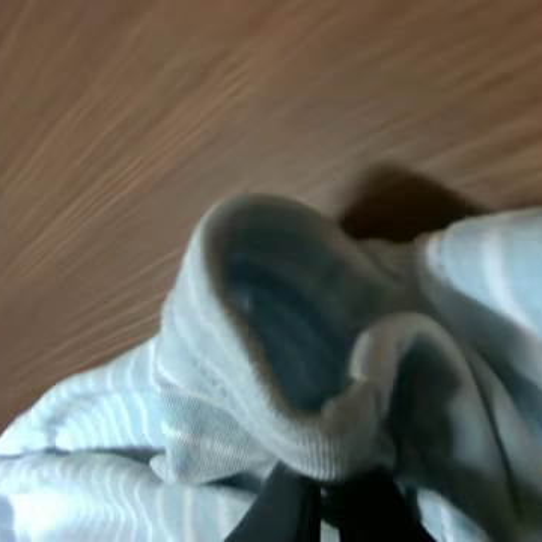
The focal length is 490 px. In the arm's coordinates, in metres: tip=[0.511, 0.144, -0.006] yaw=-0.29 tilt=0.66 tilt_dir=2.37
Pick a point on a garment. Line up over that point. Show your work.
Garment: pixel (423, 359)
Spot straight below the gripper: (358, 435)
Offset right in the image ≈ 0.017 m
Offset up in the image ≈ 0.022 m
Image right, in the arm's axes = (cos(yaw), sin(yaw)) = (cos(-0.29), sin(-0.29)) = (0.958, -0.286)
Image up, in the arm's axes = (-sin(yaw), cos(yaw)) = (0.286, 0.958)
Move = offset right × image right + offset up × image up = 0.017 × (0.958, -0.286) + 0.022 × (0.286, 0.958) = (0.023, 0.016) m
New position = tip + move = (0.511, 0.144) + (0.023, 0.016) = (0.534, 0.160) m
Distance to move = √(0.023² + 0.016²) = 0.028 m
Lined up before moving (within 0.02 m)? 0.028 ≥ 0.02, so no
